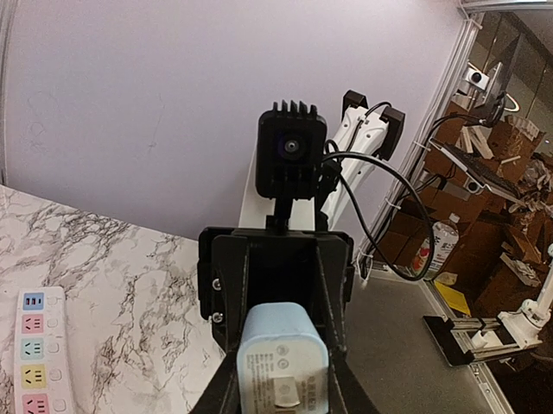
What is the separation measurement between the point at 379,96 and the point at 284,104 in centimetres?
51.7

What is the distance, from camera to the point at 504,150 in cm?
213.0

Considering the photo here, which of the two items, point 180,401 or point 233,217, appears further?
point 233,217

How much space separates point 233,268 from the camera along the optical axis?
0.465 ft

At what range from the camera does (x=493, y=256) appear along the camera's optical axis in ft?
8.143

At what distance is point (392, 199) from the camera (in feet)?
2.282

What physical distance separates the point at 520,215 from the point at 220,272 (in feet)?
11.435

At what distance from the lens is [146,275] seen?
492mm

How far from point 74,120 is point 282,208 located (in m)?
0.605

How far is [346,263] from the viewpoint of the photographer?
15.4 cm

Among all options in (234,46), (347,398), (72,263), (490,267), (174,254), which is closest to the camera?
(347,398)

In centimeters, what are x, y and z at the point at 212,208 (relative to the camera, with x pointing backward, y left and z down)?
(-65.9, 16.1, -1.1)

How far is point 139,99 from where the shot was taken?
0.522 metres

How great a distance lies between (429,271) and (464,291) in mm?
2447

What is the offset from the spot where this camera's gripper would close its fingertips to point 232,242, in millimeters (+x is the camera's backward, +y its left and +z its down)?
(-66, 28, -37)

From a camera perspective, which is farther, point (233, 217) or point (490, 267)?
point (490, 267)

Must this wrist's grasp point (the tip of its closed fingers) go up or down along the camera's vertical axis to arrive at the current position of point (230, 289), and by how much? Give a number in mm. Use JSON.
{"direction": "up", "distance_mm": 18}

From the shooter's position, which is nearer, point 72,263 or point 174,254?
point 72,263

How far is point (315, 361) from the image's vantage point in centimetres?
7.7

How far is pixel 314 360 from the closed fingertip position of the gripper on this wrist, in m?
0.020

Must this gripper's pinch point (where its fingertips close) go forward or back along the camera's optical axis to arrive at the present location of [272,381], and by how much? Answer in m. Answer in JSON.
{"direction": "back", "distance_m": 0.017}

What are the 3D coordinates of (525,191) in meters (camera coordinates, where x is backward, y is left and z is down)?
(-2.354, -2.591, -0.233)

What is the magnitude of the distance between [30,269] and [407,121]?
0.830 m

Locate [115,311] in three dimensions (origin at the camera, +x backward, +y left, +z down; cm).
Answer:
(-39.8, 26.7, 15.8)

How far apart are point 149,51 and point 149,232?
386 mm

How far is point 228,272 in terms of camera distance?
0.455 feet

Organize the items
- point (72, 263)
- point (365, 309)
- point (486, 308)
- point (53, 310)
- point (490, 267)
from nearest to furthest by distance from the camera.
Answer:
1. point (53, 310)
2. point (72, 263)
3. point (365, 309)
4. point (486, 308)
5. point (490, 267)
